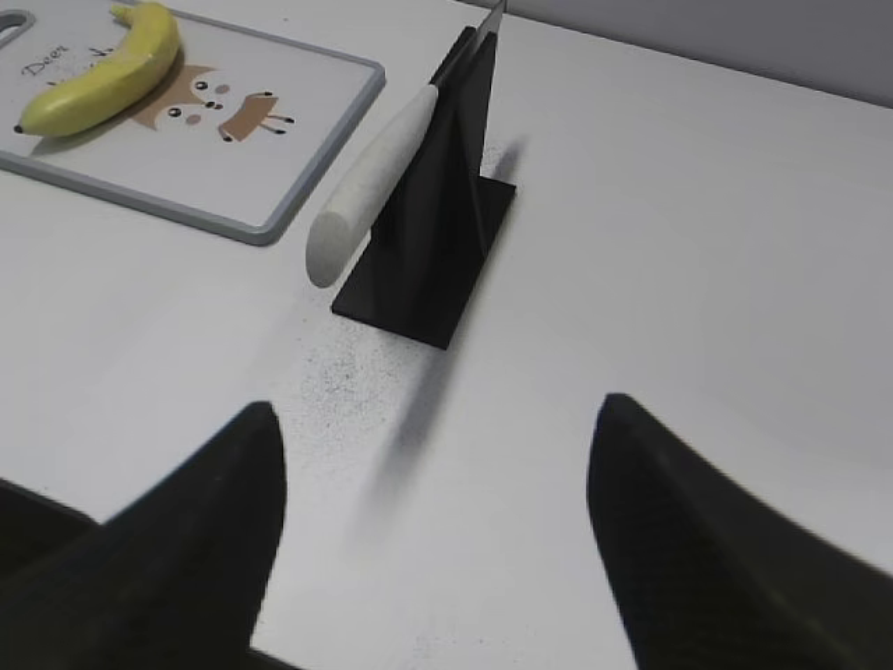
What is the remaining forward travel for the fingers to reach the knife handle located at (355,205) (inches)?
6.6 inches forward.
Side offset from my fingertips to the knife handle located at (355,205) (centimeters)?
Should be 3.2 centimeters to the left.
